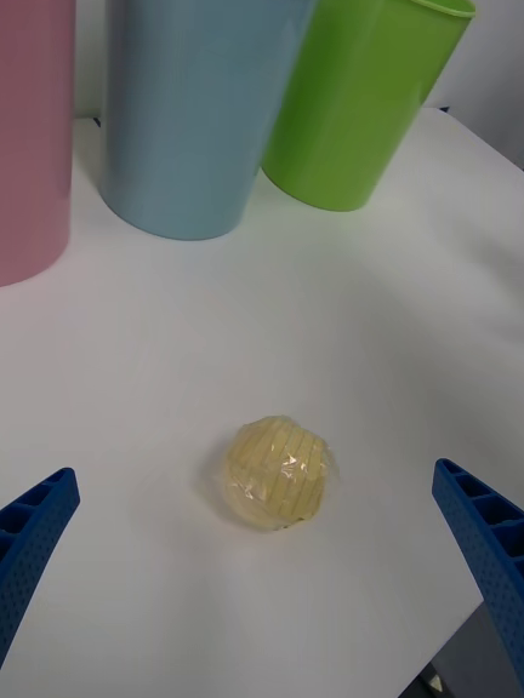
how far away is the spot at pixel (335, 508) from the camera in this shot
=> About 33.6 cm.
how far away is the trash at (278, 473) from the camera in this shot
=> Estimated at 27.8 cm.
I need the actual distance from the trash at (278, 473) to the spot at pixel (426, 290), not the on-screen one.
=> Looks like 33.8 cm.
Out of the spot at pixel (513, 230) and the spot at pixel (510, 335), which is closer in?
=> The spot at pixel (510, 335).
